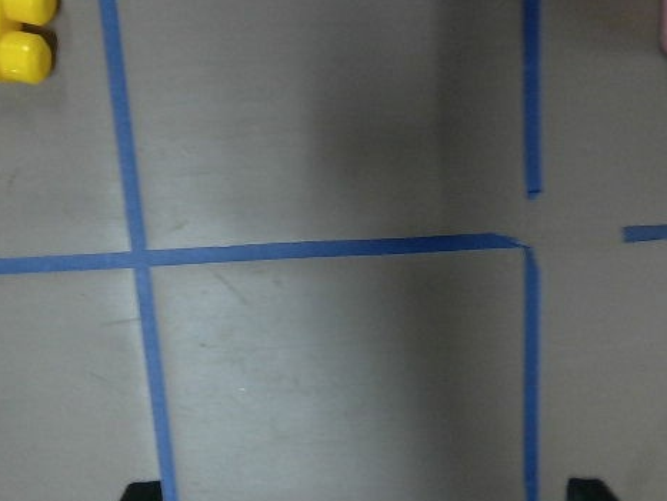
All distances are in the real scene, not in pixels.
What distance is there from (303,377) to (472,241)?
13.8 centimetres

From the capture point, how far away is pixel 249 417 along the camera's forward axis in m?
0.434

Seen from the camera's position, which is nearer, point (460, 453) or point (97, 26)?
point (97, 26)

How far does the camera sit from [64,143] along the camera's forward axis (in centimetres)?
39.0

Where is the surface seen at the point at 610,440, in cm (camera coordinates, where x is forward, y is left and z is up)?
(44.7, -18.6, -12.7)

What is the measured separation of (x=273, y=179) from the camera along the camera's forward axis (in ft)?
1.307

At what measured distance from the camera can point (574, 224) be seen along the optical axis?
0.412 m

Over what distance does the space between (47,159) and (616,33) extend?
1.124 ft

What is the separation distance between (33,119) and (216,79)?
0.365 ft

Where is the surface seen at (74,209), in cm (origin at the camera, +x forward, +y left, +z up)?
(39.9, 15.7, 2.5)

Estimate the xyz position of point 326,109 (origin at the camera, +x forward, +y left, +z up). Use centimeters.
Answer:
(39.0, 0.4, 8.4)

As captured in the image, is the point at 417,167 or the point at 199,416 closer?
the point at 417,167

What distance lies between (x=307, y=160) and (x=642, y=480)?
0.315 metres

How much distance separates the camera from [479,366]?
0.432 meters

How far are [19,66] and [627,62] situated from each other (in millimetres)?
345

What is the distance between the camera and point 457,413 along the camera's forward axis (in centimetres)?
44.0

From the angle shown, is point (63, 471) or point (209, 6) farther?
point (63, 471)

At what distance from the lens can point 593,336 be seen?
0.429 meters

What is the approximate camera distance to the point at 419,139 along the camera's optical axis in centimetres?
39.6

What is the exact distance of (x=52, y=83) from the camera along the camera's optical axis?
38.2 centimetres

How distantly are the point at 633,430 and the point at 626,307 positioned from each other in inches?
3.44
